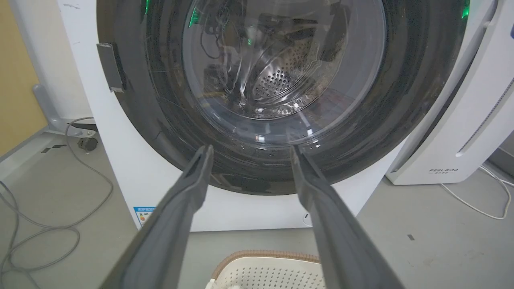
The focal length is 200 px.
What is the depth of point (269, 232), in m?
0.578
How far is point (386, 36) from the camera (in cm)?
28.7
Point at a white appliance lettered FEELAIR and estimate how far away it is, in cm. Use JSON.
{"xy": [461, 120], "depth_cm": 59.8}
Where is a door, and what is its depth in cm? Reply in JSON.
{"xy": [160, 100], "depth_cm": 29.2}
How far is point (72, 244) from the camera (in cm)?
50.3
